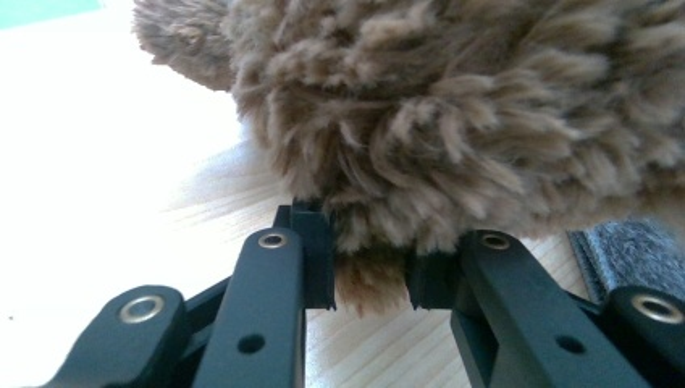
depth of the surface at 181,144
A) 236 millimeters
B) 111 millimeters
A) 236 millimeters
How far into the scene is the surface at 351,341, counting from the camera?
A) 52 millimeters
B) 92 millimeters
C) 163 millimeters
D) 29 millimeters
C) 163 millimeters
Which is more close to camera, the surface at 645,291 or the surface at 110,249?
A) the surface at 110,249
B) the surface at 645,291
B) the surface at 645,291
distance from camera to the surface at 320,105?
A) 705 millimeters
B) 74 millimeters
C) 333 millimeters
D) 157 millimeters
B) 74 millimeters
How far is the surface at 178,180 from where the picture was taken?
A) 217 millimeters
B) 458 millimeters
A) 217 millimeters
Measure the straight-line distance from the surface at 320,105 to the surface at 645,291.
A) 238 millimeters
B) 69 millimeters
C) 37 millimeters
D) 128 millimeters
B) 69 millimeters
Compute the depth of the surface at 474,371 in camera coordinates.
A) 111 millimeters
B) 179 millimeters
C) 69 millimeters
C) 69 millimeters
